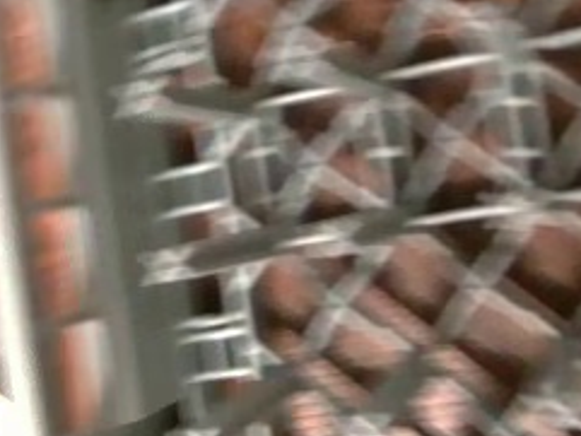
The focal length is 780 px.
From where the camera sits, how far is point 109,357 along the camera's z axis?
286 millimetres

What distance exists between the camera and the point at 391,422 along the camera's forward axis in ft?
1.021

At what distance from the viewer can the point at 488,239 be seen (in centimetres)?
28.4

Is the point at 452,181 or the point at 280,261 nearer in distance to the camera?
the point at 452,181

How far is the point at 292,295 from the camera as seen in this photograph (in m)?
0.319

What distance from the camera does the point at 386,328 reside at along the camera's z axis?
30.6cm

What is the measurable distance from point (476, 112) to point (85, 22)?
14.9 cm

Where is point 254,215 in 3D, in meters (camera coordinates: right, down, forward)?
(-0.013, -0.001, 0.317)

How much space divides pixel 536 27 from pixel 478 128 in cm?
4.2

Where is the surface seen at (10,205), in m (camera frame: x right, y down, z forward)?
(-0.087, -0.004, 0.254)

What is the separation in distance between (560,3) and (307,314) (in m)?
0.153

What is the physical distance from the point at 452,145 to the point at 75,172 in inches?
5.28

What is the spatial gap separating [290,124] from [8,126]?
4.08 inches

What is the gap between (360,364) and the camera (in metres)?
0.316

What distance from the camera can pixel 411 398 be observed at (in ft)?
1.009

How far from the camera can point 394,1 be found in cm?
29.2

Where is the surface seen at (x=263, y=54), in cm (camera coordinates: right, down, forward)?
(-1.0, -6.6, 31.2)

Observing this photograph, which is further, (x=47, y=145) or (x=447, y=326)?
(x=447, y=326)

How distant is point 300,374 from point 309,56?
0.400 feet

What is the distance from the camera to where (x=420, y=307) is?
0.303 m
